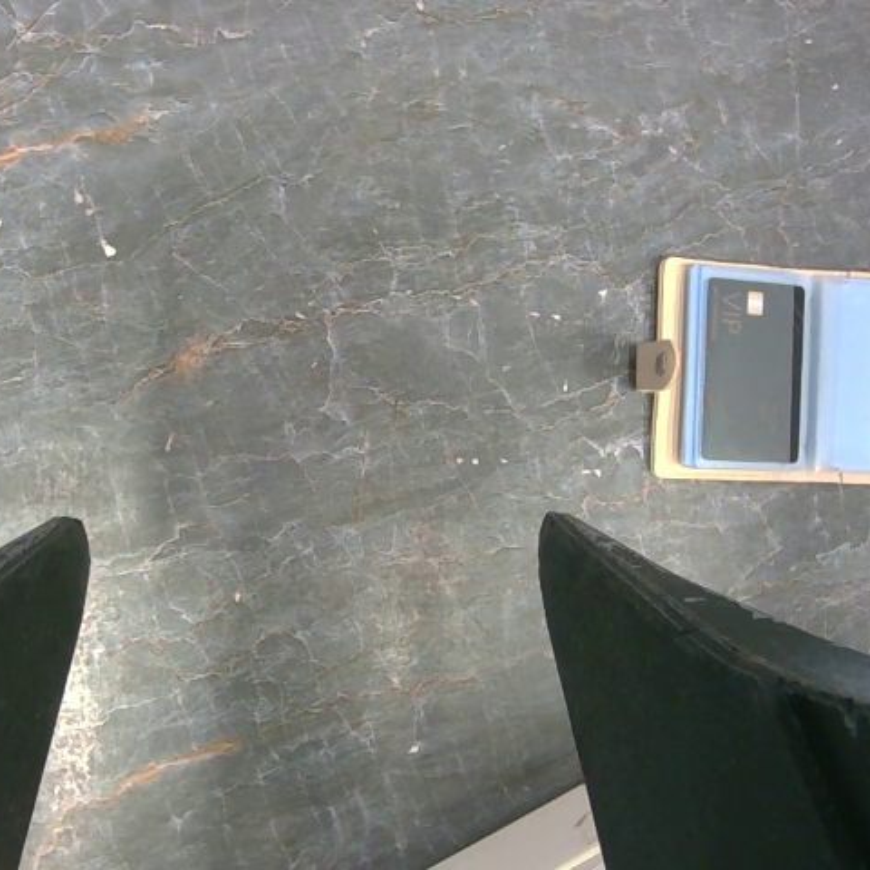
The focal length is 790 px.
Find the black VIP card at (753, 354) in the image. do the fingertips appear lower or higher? The fingertips are lower in the image.
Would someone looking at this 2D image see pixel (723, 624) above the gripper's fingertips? No.
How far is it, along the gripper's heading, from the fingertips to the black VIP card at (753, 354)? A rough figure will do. It's 18 cm.
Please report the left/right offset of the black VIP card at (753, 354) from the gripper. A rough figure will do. 21 cm to the right, more or less.
